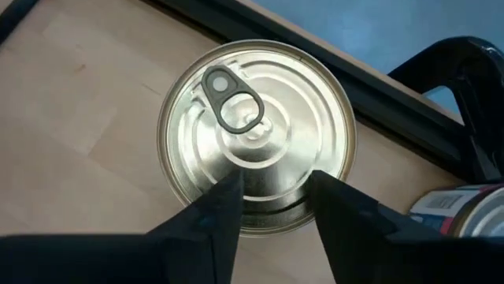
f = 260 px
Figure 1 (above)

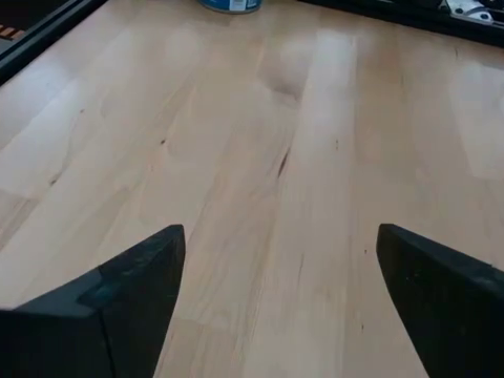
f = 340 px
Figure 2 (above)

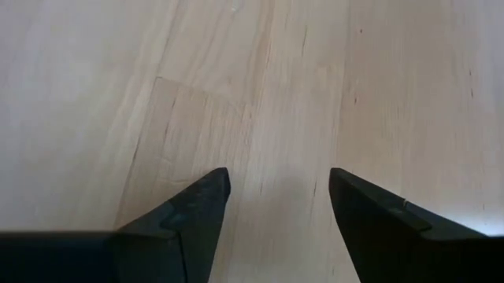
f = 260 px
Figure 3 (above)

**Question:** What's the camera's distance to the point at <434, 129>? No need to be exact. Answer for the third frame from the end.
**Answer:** 14 centimeters.

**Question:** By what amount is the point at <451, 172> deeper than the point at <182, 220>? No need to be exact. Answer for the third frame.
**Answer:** 10 centimeters.

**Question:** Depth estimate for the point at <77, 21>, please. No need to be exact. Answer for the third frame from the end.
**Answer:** 15 centimeters.

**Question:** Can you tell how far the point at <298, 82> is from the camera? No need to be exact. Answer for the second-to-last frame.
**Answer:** 32 centimeters.

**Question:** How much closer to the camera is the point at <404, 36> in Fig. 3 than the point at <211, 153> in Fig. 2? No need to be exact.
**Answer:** 8 centimeters.

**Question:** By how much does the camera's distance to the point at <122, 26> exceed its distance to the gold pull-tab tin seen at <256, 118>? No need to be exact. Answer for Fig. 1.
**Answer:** 5 centimeters.

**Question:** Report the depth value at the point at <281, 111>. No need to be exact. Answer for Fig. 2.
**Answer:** 29 centimeters.

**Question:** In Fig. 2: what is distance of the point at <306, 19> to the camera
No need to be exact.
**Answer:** 41 centimeters.

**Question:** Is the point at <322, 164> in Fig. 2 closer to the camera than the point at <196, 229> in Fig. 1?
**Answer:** No.

